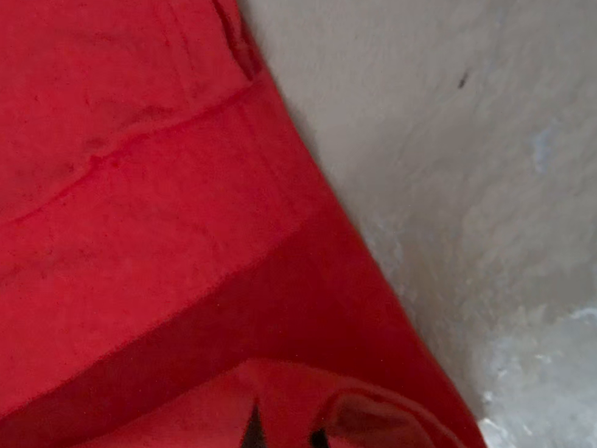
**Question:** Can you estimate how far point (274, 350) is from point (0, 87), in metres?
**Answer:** Point (274, 350) lies at a distance from point (0, 87) of about 0.157 m.

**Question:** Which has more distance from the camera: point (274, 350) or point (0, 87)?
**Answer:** Of point (0, 87) and point (274, 350), the more remote from the camera is point (0, 87).

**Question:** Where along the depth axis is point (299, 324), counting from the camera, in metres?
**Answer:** The z-distance from the camera to point (299, 324) is 0.140 m.

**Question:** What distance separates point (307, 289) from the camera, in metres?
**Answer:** The distance between the lens and point (307, 289) is 0.138 m.

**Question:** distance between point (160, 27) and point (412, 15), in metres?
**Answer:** The distance separating point (160, 27) and point (412, 15) is roughly 0.085 m.

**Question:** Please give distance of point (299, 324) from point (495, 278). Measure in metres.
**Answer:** Point (495, 278) lies at a distance from point (299, 324) of about 0.061 m.

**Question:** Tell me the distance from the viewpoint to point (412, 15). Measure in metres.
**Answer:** The image puts point (412, 15) at a depth of 0.117 m.

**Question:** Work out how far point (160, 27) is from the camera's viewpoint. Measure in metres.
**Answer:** Looking through the camera, point (160, 27) is about 0.139 m away.

